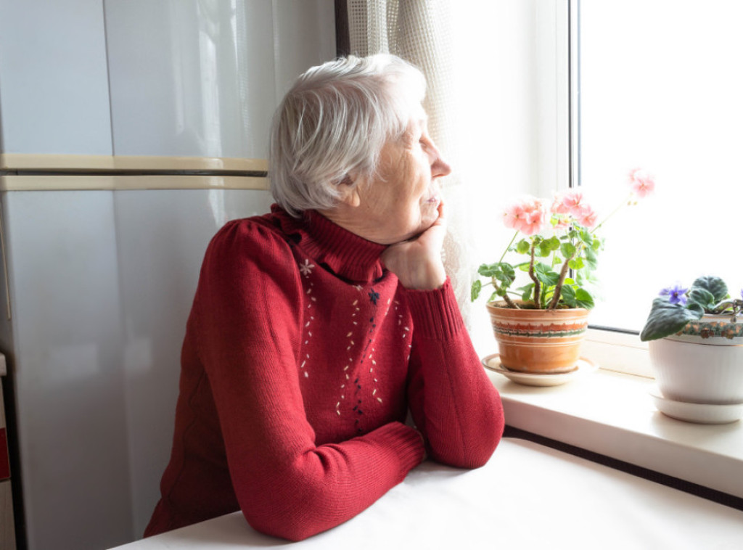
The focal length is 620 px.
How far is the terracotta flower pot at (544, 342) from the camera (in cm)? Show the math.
Edges: (487, 310), (589, 310)
Real size ≈ 21.2 cm
Size in pixels = 589 - 487 = 102 px
Depth = focal length * real size / size in pixels = 620 * 21.2 / 102 = 128.9 cm
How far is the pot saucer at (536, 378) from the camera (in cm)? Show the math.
Edges: (481, 362), (597, 368)
Real size ≈ 24.4 cm
Size in pixels = sqrt((597 - 481)^2 + (368 - 362)^2) = 116 px
Depth = focal length * real size / size in pixels = 620 * 24.4 / 116 = 130.4 cm
